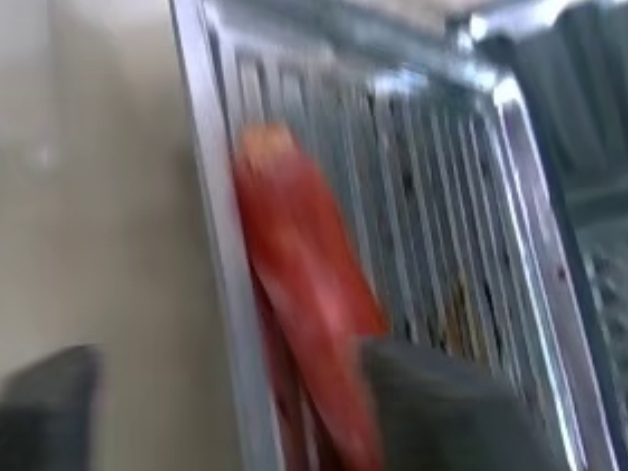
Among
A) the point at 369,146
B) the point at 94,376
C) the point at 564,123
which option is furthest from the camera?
the point at 564,123

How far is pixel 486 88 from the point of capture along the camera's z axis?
0.278m

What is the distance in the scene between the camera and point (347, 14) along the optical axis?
0.206 m

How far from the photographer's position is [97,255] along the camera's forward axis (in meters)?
0.225

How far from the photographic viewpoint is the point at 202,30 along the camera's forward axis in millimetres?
148

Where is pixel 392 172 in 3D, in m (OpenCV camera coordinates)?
(0.019, -0.015, 0.228)

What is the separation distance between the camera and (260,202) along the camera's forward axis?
0.156 meters

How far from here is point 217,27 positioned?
16.4cm

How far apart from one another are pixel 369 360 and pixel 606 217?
28.9cm

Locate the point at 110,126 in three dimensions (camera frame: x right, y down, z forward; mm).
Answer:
(-58, -31, 249)

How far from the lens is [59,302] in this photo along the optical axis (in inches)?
8.06

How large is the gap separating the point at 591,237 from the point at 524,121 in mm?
89

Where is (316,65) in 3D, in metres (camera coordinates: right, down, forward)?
(0.000, -0.038, 0.202)

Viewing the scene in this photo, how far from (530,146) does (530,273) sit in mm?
42

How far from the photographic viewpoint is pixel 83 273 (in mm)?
217

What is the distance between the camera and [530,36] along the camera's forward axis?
0.874 ft

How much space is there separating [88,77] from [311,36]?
8.0 cm

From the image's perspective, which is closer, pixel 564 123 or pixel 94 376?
pixel 94 376

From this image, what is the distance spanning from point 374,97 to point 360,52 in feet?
0.043

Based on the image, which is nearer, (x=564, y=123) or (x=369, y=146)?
(x=369, y=146)

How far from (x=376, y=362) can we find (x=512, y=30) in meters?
0.189

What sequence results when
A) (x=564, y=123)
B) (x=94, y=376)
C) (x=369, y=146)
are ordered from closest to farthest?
(x=94, y=376) → (x=369, y=146) → (x=564, y=123)
